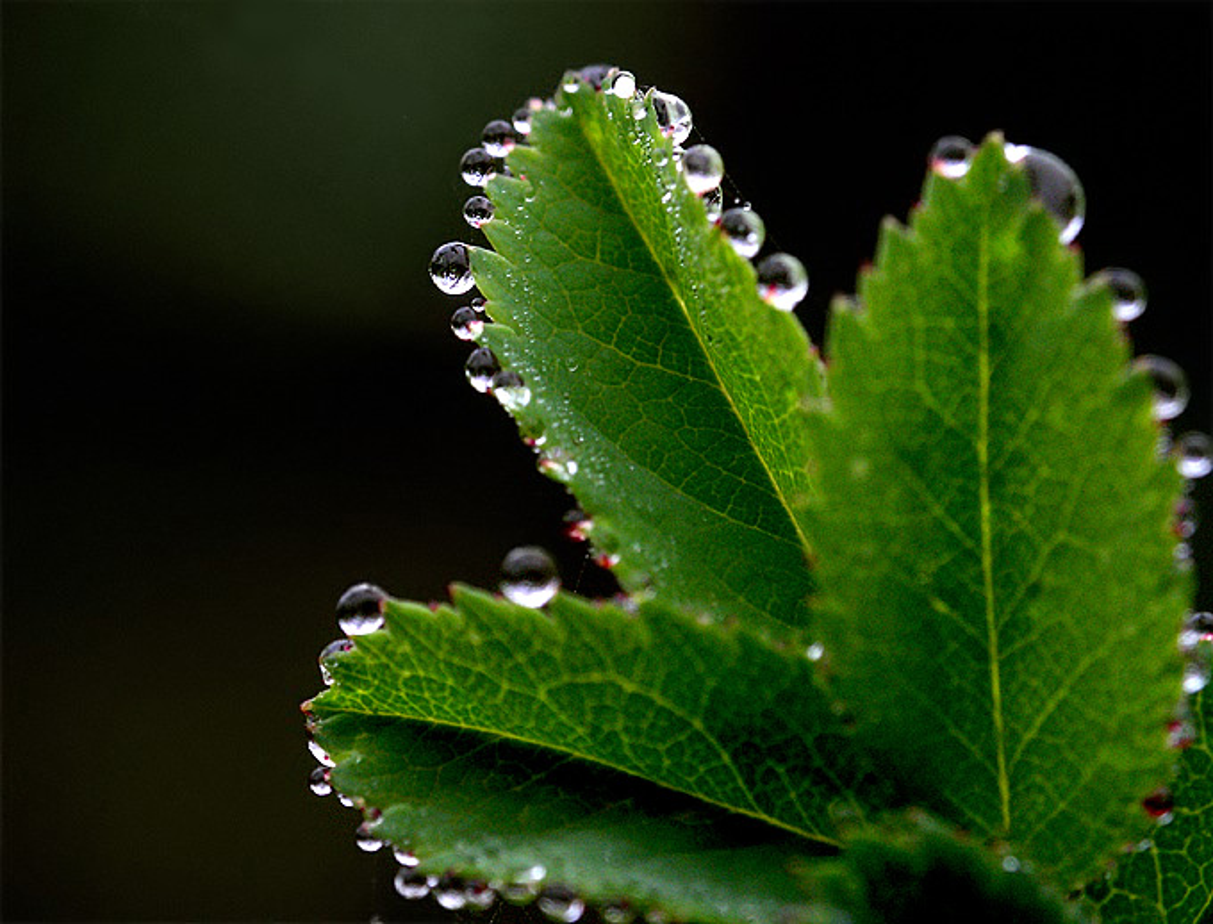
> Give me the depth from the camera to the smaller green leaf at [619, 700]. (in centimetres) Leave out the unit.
5.0
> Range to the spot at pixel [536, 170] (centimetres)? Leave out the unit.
6.3
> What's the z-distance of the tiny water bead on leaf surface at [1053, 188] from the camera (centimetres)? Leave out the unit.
5.4
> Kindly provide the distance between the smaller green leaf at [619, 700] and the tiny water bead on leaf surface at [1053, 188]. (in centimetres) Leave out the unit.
1.9
